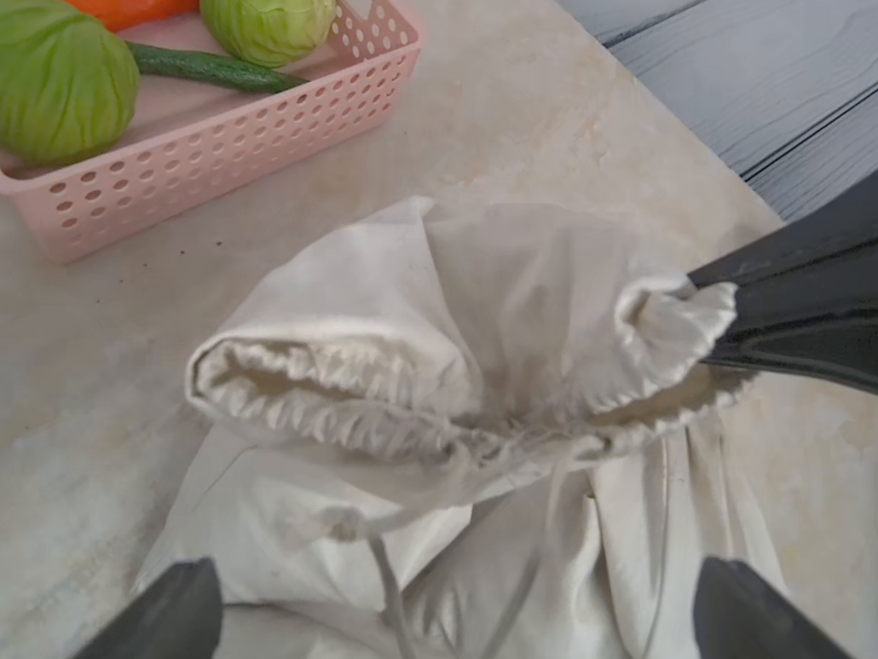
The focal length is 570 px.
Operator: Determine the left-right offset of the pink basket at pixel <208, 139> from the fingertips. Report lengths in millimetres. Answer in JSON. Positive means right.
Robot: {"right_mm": -136}
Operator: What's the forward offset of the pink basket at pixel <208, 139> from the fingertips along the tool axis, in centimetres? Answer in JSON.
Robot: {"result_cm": 26.5}
